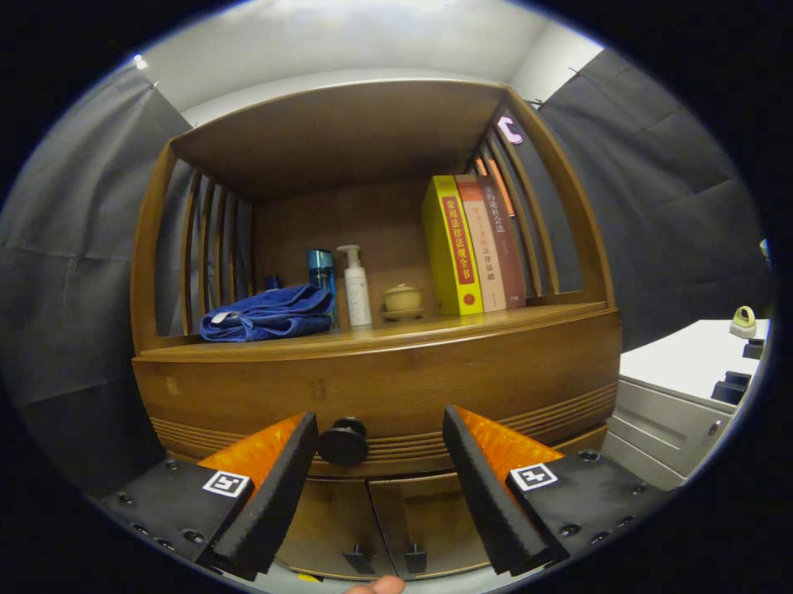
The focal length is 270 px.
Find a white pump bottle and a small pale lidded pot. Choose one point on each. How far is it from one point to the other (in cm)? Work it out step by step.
White pump bottle: at (356, 285), depth ≈ 55.0 cm
Small pale lidded pot: at (402, 299), depth ≈ 50.8 cm
Difference across the image ≈ 9.8 cm
Depth difference = 55.0 − 50.8 = 4.2 cm
Straight-line distance = √(difference across the image² + depth difference²) = √(9.8² + 4.2²) = 10.7 cm
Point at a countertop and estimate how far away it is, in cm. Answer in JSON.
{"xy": [372, 337], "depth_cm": 23.6}
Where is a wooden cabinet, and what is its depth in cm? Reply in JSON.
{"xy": [372, 388], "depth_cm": 21.8}
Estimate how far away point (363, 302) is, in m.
0.553
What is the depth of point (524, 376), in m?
0.210
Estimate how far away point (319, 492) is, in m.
0.201
